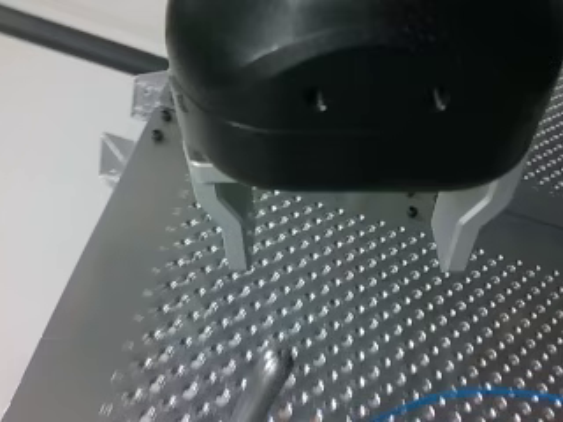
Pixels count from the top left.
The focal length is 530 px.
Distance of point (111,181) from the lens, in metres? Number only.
0.45
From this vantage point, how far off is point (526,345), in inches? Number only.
17
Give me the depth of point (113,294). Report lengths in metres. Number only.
0.36
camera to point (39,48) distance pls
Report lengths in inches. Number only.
22
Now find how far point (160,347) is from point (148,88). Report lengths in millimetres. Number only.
292
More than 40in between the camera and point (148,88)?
No
